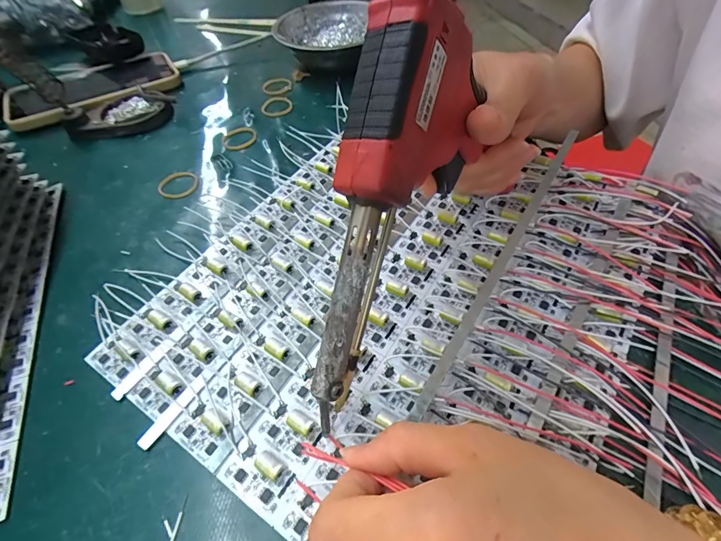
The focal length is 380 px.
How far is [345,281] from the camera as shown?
15.9 centimetres

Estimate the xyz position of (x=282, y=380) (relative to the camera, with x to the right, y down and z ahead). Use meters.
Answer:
(-0.041, 0.057, 0.197)

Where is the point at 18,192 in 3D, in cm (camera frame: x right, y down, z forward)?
(-25.2, -5.7, 27.9)

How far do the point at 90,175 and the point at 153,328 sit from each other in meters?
0.186

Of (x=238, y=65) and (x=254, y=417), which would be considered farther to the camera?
(x=238, y=65)

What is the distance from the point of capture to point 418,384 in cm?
18.5

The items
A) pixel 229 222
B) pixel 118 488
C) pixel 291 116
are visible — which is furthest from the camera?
pixel 291 116

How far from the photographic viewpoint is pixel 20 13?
1.616ft

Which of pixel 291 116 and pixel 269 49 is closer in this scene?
pixel 291 116

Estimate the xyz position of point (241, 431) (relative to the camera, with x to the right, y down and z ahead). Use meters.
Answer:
(-0.058, 0.078, 0.183)

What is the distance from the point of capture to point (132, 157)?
33.4 cm

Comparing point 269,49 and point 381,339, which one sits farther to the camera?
point 269,49

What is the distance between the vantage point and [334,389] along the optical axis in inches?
6.36

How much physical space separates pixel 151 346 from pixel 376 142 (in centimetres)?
17.1

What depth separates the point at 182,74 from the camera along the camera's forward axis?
0.428m

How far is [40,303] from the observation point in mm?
237

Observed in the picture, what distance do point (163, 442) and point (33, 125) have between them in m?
0.380

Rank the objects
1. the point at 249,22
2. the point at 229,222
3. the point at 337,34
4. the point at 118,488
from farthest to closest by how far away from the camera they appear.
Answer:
the point at 249,22
the point at 337,34
the point at 229,222
the point at 118,488

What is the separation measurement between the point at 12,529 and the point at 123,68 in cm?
47.1

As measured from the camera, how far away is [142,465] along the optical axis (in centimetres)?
17.9

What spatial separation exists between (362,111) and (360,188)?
3.0 cm

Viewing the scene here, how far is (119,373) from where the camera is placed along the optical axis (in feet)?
0.678

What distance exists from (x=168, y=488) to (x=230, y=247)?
0.463ft
